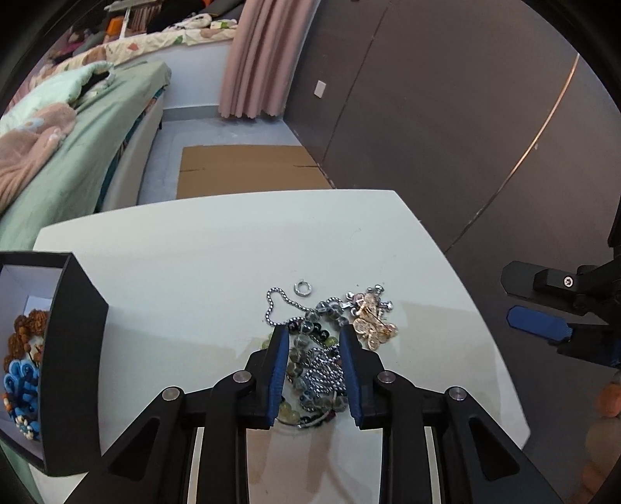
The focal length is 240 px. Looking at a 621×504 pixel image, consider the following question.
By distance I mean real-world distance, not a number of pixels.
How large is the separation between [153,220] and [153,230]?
0.013m

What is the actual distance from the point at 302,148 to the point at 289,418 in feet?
4.303

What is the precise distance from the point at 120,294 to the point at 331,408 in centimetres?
15.8

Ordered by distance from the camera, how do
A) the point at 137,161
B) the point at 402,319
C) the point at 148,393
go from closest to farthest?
1. the point at 148,393
2. the point at 402,319
3. the point at 137,161

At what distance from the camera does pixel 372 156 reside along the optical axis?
30.23 inches

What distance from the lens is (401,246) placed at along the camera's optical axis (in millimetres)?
229

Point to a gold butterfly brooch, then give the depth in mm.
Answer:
(373, 328), 164 mm

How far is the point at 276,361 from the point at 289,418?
0.200 feet

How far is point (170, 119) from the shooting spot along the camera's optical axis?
1.083 meters

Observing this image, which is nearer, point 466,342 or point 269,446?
point 269,446

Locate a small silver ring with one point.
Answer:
(303, 288)

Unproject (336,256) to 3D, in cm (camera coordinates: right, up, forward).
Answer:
(2.0, 1.1, 19.8)

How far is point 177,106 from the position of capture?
1048 millimetres

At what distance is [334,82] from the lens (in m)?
0.844

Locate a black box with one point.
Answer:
(74, 349)

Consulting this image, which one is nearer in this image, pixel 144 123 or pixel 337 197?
pixel 337 197

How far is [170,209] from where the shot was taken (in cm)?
17.9

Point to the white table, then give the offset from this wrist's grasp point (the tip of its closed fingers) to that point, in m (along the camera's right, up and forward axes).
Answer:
(202,271), offset (-0.077, 0.034, 0.026)

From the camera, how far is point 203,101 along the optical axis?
1.104 m

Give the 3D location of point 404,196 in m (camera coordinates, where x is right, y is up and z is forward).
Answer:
(0.284, 0.227, 0.678)

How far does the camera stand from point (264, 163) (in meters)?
1.009
